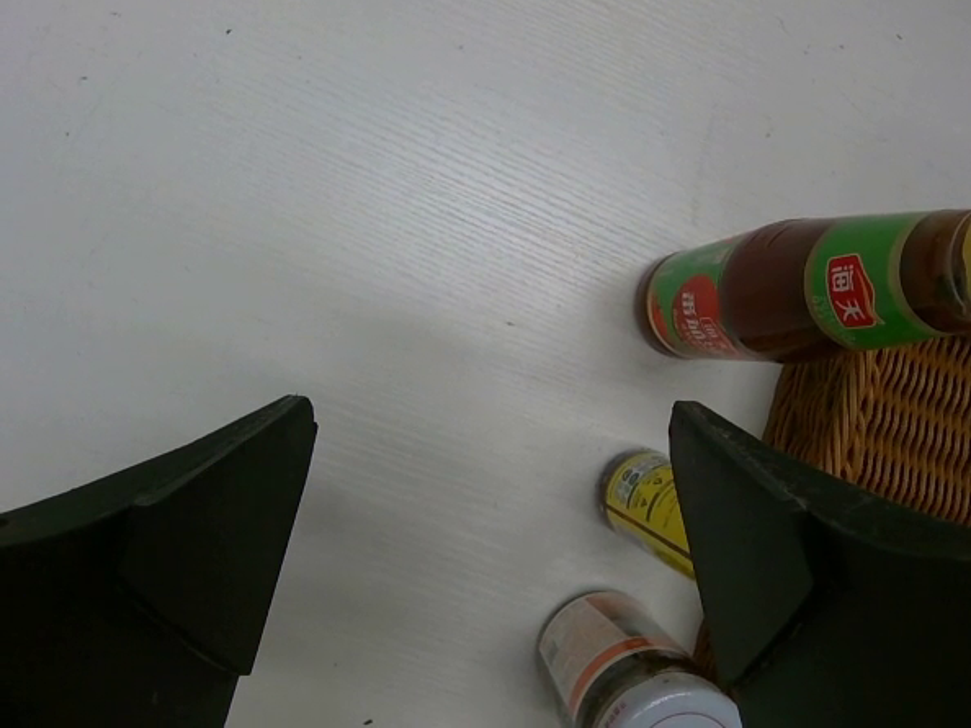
The Euclidean distance from the gripper fingertips to the stray jar at 801,290 is 11.4 cm.
The left/right gap between the gripper fingers and the wicker tray at 935,424 measures 23.6 cm to the right.
The wicker tray at 935,424 lies ahead of the gripper tips, along the gripper axis, by 10.4 cm.
The pale lid at 677,699 lies roughly 14.5 cm from the fingertips.
